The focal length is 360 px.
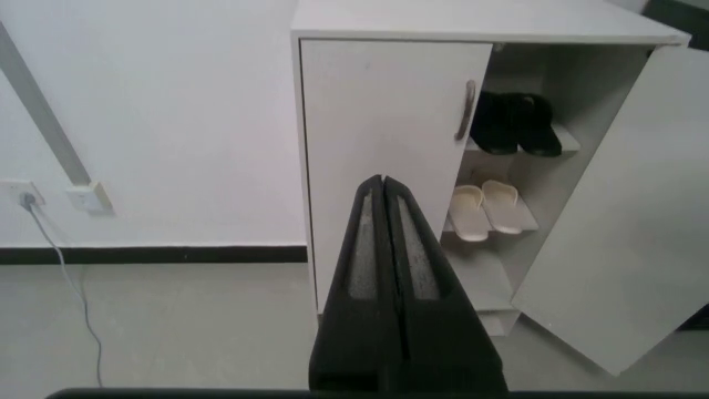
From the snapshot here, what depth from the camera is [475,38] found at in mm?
476

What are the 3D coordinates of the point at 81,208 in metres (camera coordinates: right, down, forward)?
(-0.748, 0.012, 1.004)

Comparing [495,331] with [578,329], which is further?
[495,331]

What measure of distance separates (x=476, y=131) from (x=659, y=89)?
0.897ft

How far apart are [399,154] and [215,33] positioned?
46.7 centimetres

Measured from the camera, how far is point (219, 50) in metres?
0.759

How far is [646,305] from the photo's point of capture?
0.700 m

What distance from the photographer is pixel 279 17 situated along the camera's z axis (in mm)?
720

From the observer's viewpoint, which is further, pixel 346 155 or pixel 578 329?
pixel 578 329

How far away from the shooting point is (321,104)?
52.0 cm

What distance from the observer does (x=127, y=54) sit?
0.759 meters

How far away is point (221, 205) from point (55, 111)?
42.6cm

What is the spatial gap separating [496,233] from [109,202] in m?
1.104

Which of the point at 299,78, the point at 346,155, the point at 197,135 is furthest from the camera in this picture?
the point at 197,135

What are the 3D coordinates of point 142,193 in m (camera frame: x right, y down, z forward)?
(-0.573, -0.031, 0.994)

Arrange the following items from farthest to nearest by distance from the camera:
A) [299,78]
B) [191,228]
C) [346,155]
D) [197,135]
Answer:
[191,228]
[197,135]
[346,155]
[299,78]

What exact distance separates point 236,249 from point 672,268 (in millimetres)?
1053

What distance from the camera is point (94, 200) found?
3.191 ft

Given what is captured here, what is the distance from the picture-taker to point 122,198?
3.292ft

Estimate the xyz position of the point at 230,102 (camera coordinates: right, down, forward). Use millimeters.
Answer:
(-276, -233, 831)

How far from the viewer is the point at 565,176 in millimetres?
748

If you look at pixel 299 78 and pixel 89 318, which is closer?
pixel 299 78

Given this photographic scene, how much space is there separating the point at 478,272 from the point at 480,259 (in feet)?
0.150
